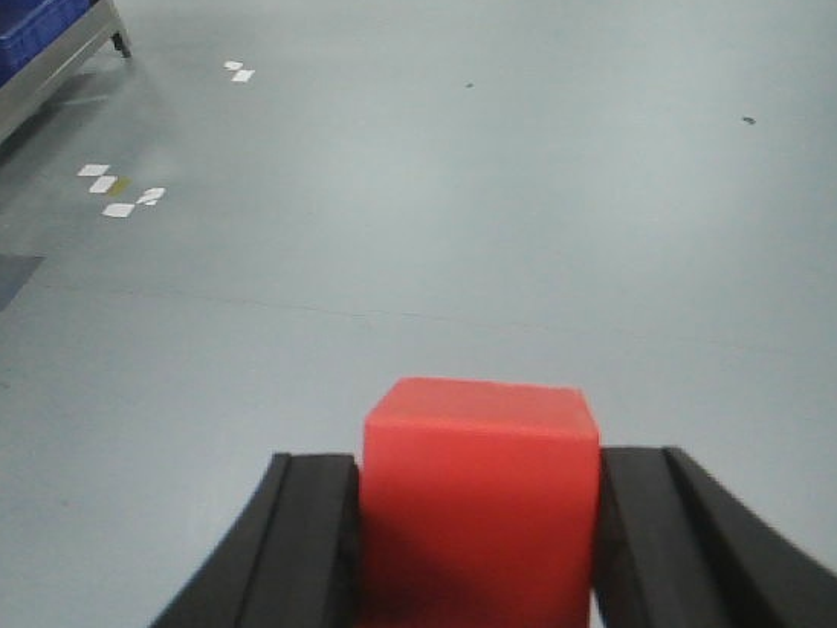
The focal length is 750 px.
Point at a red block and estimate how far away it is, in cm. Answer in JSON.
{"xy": [475, 537], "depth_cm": 11.5}
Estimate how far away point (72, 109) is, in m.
2.12
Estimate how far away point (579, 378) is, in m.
1.31
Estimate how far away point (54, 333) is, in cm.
149.8
